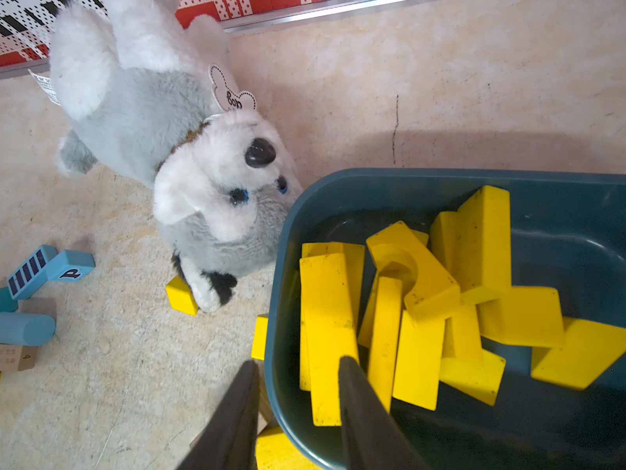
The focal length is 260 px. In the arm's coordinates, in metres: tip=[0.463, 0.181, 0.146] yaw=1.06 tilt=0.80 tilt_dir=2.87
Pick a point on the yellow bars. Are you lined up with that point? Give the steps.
Yellow bars: pixel (328, 325)
Spot straight below the gripper: (324, 357)
Offset right in the picture ≈ 0.003 m
Offset up in the picture ≈ 0.017 m
Picture right, in the arm's axes = (cos(yaw), sin(yaw)) = (cos(1.06), sin(1.06)) = (0.489, 0.872)
Picture up, in the arm's axes = (-sin(yaw), cos(yaw)) = (-0.872, 0.489)
Move = offset right · picture right + offset up · picture up = 0.003 · (0.489, 0.872) + 0.017 · (-0.872, 0.489) = (-0.013, 0.011) m
Target = tip + move = (0.463, 0.181) + (-0.013, 0.011) = (0.450, 0.192) m
Distance to move = √((-0.013)² + 0.011²) = 0.017 m
Lined up (within 0.02 m)? 0.017 < 0.02, so yes
